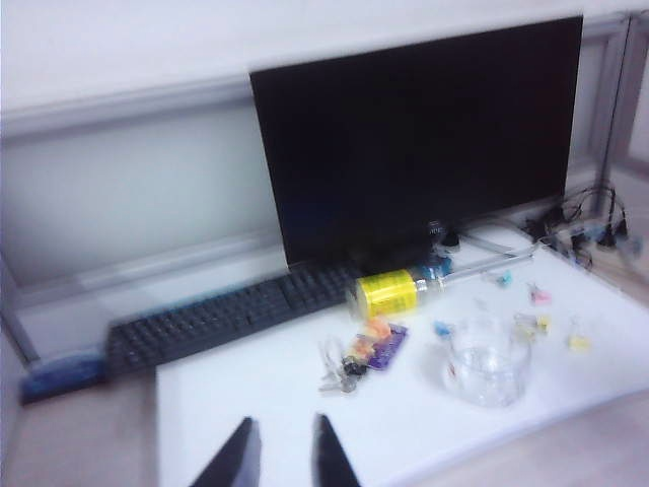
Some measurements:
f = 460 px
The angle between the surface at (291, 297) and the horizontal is 1 deg.
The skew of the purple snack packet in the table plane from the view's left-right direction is 60 deg.
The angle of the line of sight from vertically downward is 60 deg.
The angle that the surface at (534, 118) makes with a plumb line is 2 deg.
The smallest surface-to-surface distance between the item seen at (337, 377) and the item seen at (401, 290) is 54 mm.
